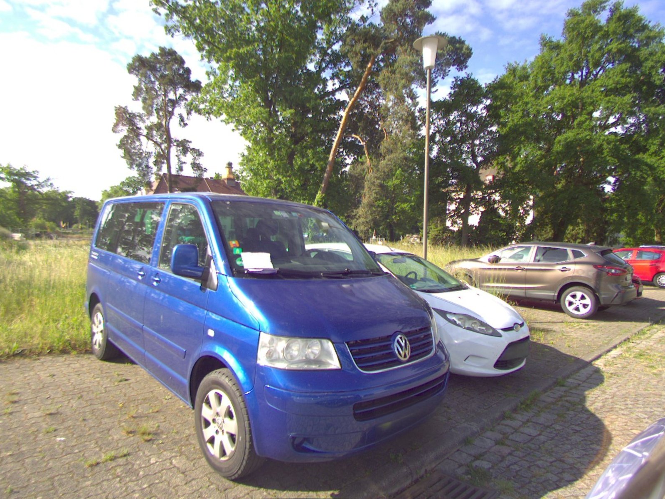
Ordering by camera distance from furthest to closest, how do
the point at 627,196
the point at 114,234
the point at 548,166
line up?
the point at 548,166, the point at 627,196, the point at 114,234

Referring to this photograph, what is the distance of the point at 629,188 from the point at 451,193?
16922 mm

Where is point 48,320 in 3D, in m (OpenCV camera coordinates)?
(-3.97, 0.95, 5.50)

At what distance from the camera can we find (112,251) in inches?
180

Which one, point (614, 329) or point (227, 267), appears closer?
point (227, 267)

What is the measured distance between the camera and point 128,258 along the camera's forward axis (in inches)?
164

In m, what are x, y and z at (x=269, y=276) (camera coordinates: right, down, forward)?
(-0.44, 0.18, 2.83)

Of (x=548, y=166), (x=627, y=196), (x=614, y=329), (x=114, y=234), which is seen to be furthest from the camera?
(x=548, y=166)

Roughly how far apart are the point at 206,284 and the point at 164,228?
3.28 feet

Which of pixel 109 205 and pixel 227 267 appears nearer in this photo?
pixel 227 267

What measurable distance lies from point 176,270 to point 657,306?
12418mm

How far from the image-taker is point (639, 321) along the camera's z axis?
900 cm

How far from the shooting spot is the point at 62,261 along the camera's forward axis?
19.2 feet

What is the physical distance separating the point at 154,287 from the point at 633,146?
195 feet

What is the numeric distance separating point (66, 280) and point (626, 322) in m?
10.4

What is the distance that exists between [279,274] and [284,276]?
11 centimetres

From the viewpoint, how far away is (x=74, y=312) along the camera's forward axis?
577cm

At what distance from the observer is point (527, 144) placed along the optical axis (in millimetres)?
49137

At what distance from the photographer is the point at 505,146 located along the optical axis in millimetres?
39615

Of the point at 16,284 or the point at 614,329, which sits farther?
the point at 614,329

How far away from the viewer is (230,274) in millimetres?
2799

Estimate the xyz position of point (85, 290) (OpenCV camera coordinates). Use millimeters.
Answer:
(-3445, 556, 5527)

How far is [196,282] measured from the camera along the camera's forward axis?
9.92 feet
